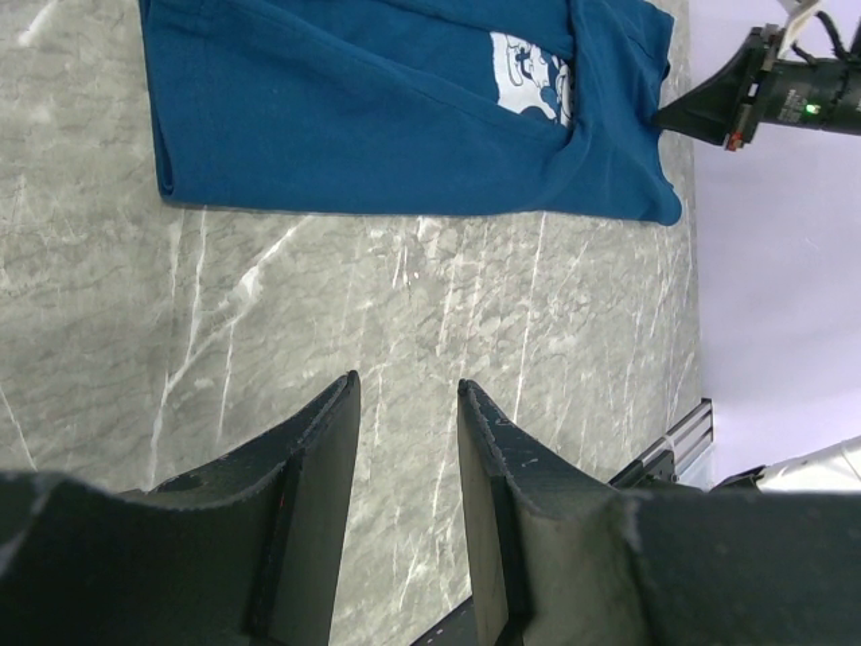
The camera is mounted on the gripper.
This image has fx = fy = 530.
Distance the end effector must still advance to draw even with the blue cloth at (330,106), in metres? Roughly is fine. 0.20 m
Sideways adjustment for the blue cloth at (330,106), in metres? Roughly is fine. 0.05 m left
